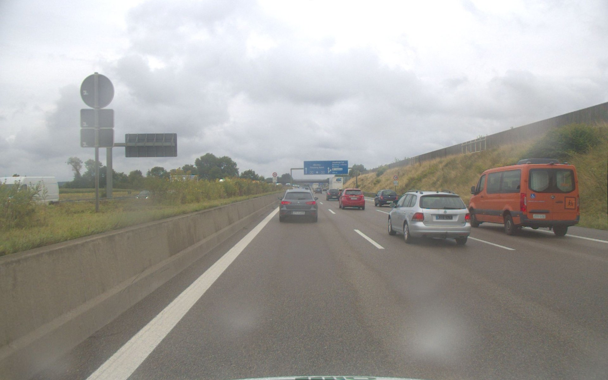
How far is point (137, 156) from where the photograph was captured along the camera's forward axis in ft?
220

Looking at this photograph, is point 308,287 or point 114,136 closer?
point 308,287

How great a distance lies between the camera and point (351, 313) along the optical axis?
625 cm

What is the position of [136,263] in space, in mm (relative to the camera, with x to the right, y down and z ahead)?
(-2335, 981, 6898)

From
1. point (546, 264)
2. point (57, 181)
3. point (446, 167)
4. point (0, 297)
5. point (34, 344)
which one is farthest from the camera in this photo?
point (446, 167)

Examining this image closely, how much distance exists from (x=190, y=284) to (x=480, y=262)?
6.17m

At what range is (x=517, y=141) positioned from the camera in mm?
60101

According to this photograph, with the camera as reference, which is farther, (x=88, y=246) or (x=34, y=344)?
(x=88, y=246)

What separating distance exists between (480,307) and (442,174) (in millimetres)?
69220

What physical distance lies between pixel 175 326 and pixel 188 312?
0.62 meters

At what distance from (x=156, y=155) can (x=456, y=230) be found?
5948cm

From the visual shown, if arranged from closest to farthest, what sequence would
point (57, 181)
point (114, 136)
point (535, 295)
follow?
point (535, 295) < point (114, 136) < point (57, 181)

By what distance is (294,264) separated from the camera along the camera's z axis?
10.2m

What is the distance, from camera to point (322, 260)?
10.9m

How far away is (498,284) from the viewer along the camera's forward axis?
27.4ft

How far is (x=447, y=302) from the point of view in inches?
275

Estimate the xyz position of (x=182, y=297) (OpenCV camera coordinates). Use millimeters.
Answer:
(-1762, 1466, 7122)

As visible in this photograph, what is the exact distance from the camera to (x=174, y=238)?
9.08 m

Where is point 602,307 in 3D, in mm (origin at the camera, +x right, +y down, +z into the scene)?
(3930, 1536, 6854)

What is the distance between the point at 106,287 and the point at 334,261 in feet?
18.6

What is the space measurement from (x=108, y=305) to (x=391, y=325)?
10.3ft

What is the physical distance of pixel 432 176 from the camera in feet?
254
